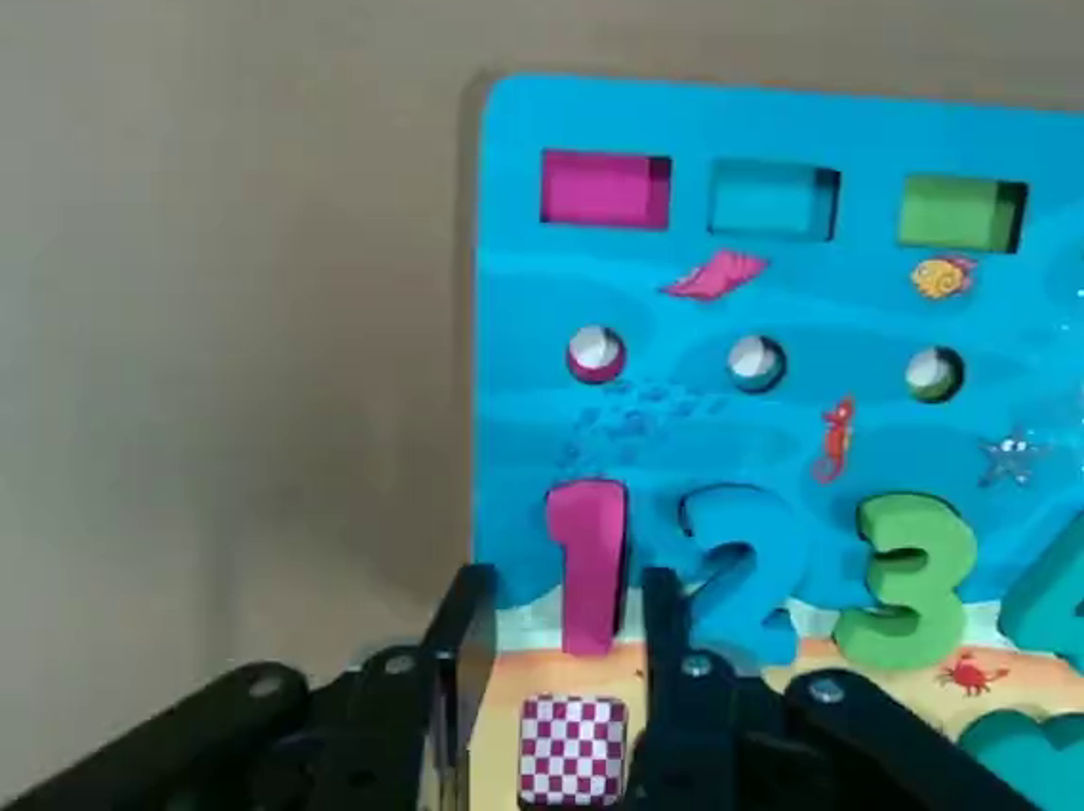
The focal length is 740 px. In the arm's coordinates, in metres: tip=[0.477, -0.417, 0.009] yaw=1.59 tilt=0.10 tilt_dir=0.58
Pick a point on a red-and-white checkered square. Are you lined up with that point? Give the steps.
Red-and-white checkered square: pixel (572, 745)
Where the gripper would land: (572, 600)
Gap right in the image ≈ -0.001 m
Gap up in the image ≈ -0.039 m
Image right, in the arm's axes = (cos(yaw), sin(yaw)) = (cos(1.59), sin(1.59)) = (-0.019, 1.000)
Image up, in the arm's axes = (-sin(yaw), cos(yaw)) = (-1.000, -0.019)
Move = gap right × image right + gap up × image up = -0.001 × (-0.019, 1.000) + (-0.039) × (-1.000, -0.019) = (0.039, 0.000) m
Goal = tip + move = (0.477, -0.417) + (0.039, 0.000) = (0.516, -0.417) m
Distance to move = √(0.039² + 0.000²) = 0.039 m
Lined up (within 0.02 m)? 0.039 ≥ 0.02, so no
